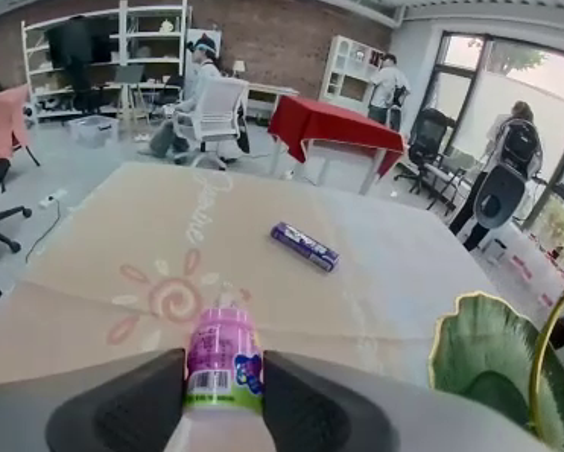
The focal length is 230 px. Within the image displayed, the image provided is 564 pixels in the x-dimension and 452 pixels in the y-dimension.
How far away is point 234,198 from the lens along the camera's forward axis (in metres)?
0.308

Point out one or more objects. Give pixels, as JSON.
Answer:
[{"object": "bottle", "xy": [221, 338]}]

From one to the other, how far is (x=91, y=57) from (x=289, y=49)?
3.469 metres

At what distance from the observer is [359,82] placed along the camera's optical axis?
4379mm

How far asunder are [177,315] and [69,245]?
0.462ft

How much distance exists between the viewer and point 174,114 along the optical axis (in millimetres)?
1799

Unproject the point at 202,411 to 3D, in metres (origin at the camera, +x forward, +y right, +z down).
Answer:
(0.072, -0.028, 0.075)

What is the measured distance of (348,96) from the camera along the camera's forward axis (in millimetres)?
4505

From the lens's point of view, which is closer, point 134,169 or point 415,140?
point 134,169

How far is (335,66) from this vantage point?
403.6 cm

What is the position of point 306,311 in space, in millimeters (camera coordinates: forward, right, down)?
(189, 22, 71)

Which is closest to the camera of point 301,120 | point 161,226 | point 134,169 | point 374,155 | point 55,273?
point 55,273

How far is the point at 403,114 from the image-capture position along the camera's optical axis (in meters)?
3.463

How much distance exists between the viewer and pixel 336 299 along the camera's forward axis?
20.9cm

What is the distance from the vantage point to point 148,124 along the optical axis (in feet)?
9.705

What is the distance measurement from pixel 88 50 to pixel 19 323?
4.609 metres

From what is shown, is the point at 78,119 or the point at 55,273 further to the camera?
the point at 78,119

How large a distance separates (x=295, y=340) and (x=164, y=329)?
9.8 cm
